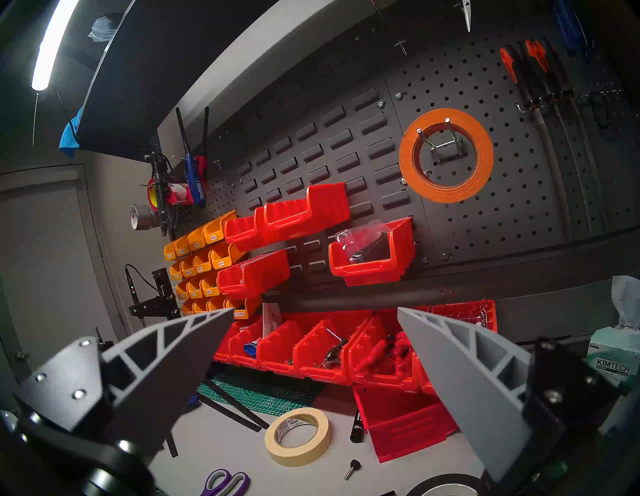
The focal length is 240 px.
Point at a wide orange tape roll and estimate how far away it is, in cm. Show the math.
Position in the image: (432, 121)
Edges: (399, 155), (493, 155)
Size in pixels = 493 - 399 = 94 px
Actual size ≈ 11.3 cm
Distance from the camera = focal length × actual size / size in pixels = 240 × 11.3 / 94 = 28.9 cm
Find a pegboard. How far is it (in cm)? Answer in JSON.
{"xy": [332, 121], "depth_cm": 49.1}
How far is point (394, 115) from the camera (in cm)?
42.6
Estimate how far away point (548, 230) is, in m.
0.327
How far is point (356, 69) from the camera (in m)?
0.442
